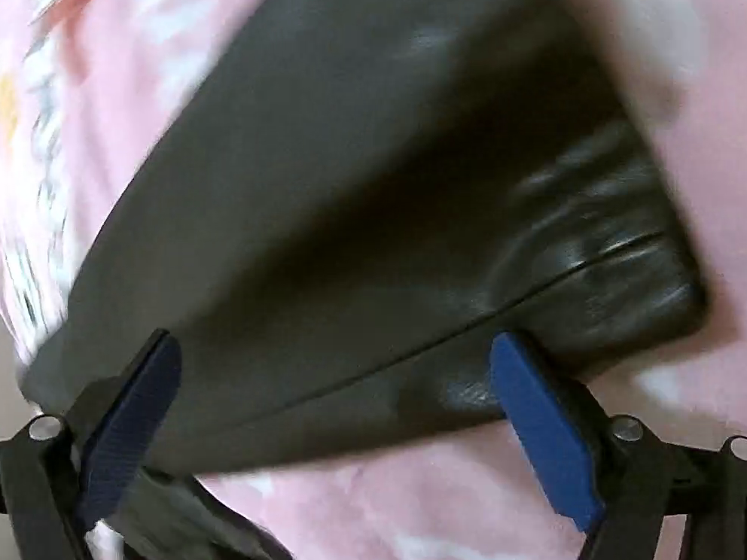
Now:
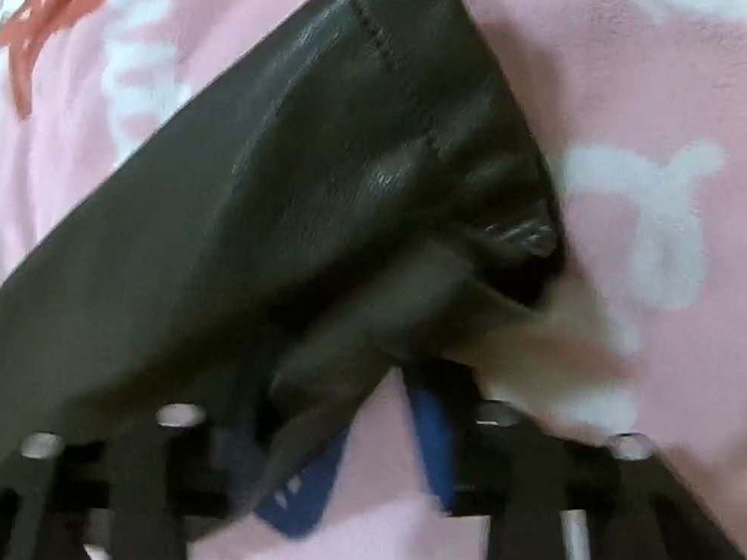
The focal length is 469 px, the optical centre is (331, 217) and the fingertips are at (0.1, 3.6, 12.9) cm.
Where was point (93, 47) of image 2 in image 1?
out of view
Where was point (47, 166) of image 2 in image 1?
[112, 109]
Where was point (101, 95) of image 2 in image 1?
[143, 30]
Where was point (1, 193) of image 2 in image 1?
[76, 152]
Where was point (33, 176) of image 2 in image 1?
[103, 123]
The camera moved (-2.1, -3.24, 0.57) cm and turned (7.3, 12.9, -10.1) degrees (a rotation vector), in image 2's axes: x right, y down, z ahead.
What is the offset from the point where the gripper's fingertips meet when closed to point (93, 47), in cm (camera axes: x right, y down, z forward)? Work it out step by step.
Same point in image 1: out of view, so can't triangulate
Depth ≈ 20.0 cm
Right of the camera ≈ -11.8 cm
Down from the camera ≈ -8.5 cm
From the fingertips = (right, down, depth) - fingertips = (-11.8, -8.5, 20.0) - (0.1, 3.6, 12.9) = (-11.9, -12.1, 7.1) cm
Would closing now pinch that exact spot? no
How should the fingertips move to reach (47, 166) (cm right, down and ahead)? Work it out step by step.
Same point in image 1: (112, 109)
Lens distortion: too large to triangulate
Depth ≈ 21.6 cm
Right of the camera ≈ -15.2 cm
Down from the camera ≈ -2.7 cm
From the fingertips = (right, down, depth) - fingertips = (-15.2, -2.7, 21.6) - (0.1, 3.6, 12.9) = (-15.3, -6.3, 8.7) cm
Would closing now pinch that exact spot? no
